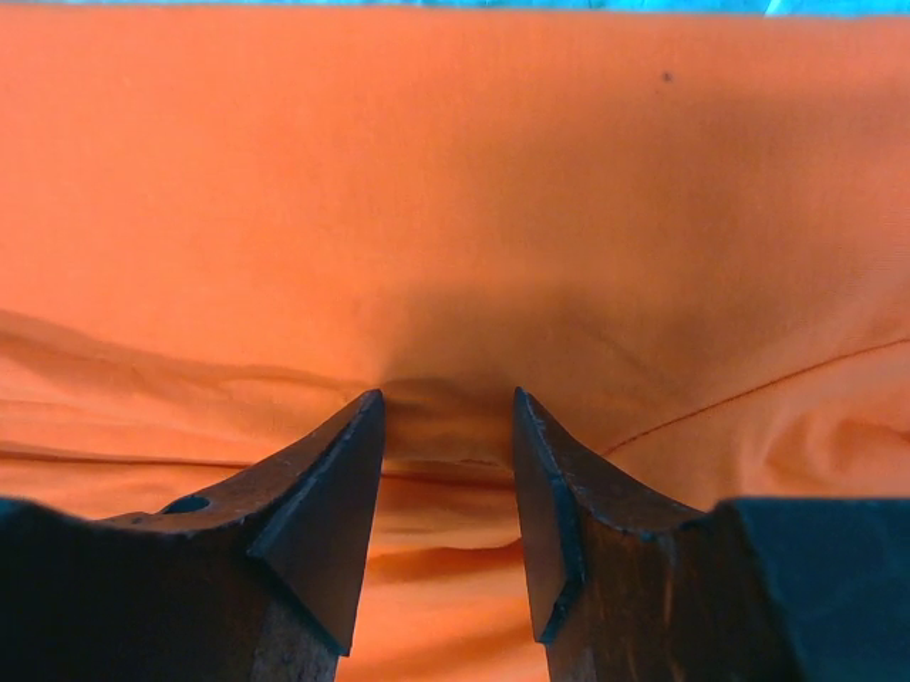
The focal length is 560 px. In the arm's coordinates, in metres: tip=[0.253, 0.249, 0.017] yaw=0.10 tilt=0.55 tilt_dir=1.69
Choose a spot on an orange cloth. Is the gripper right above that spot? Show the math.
Orange cloth: pixel (273, 212)
Going straight down, the gripper lands at: (447, 400)
Offset right in the picture ≈ -0.042 m
Offset up in the picture ≈ 0.051 m
Picture right, in the arm's axes = (cos(yaw), sin(yaw)) = (cos(0.10), sin(0.10)) = (0.995, 0.100)
Picture up, in the arm's axes = (-sin(yaw), cos(yaw)) = (-0.100, 0.995)
Move = offset right × picture right + offset up × picture up = -0.042 × (0.995, 0.100) + 0.051 × (-0.100, 0.995) = (-0.047, 0.047) m
Target = tip + move = (0.253, 0.249) + (-0.047, 0.047) = (0.206, 0.296) m
Length of the move = √((-0.047)² + 0.047²) = 0.066 m
Lined up (within 0.02 m)? 0.066 ≥ 0.02, so no
